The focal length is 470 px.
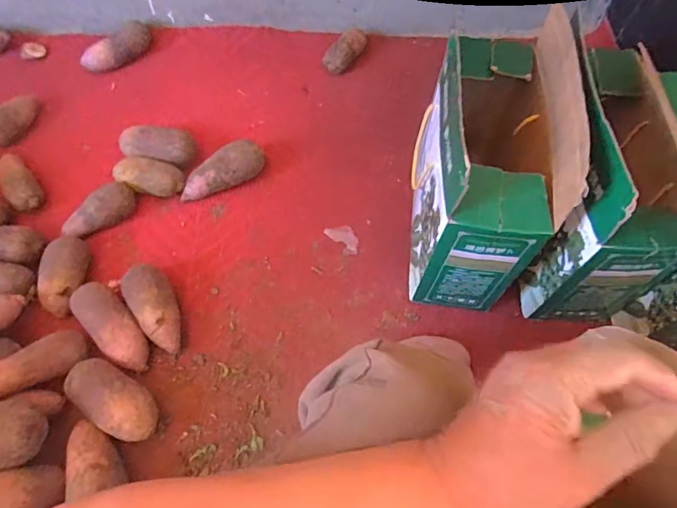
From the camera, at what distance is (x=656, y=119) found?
0.692m

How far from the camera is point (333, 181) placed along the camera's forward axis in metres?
0.938

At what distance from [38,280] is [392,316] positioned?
23.59 inches

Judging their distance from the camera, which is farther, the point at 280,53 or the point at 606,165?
the point at 280,53

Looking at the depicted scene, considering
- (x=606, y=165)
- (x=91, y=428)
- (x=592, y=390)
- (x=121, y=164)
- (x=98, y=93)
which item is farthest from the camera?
(x=98, y=93)

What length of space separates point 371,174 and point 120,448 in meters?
0.641

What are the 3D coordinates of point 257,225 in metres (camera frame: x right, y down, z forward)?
(-0.154, -0.053, 0.877)

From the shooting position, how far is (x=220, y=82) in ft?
3.389

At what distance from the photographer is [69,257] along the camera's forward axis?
0.772 meters

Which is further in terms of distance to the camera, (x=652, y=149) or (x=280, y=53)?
(x=280, y=53)

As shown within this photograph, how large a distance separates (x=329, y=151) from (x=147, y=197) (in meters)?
0.372

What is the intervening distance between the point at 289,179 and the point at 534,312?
1.667ft

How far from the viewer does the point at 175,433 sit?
27.64 inches

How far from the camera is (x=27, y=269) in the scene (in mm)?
756

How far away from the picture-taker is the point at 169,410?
2.354 ft

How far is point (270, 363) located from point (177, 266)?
246mm

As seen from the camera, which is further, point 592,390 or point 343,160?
point 343,160

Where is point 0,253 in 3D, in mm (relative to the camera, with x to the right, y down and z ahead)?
(-567, -1, 763)

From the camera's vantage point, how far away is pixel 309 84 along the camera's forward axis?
1036 mm

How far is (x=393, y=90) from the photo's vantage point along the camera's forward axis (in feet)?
3.372

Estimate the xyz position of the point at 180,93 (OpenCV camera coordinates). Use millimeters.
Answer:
(-348, -353, 1016)

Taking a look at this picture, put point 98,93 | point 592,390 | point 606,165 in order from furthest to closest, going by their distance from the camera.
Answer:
point 98,93 → point 606,165 → point 592,390

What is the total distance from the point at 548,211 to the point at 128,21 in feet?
3.171
